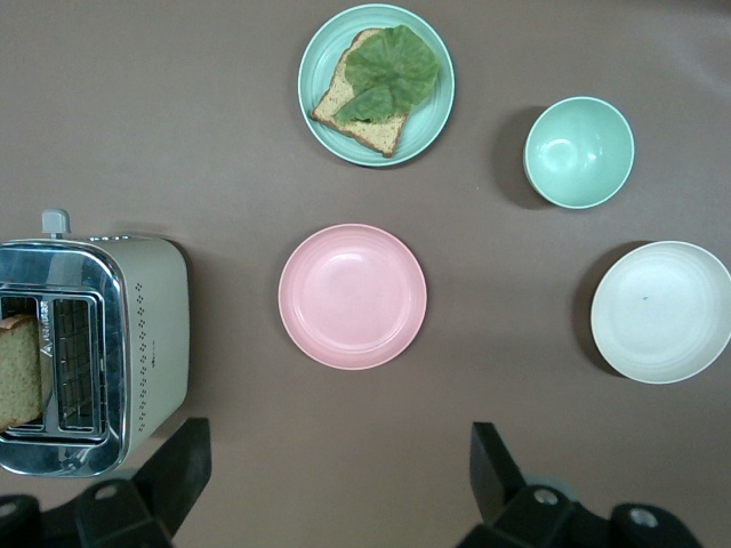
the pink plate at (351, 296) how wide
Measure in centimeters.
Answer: I'd estimate 20.4 centimeters.
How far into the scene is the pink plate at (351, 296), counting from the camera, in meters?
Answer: Estimated at 0.614 meters.
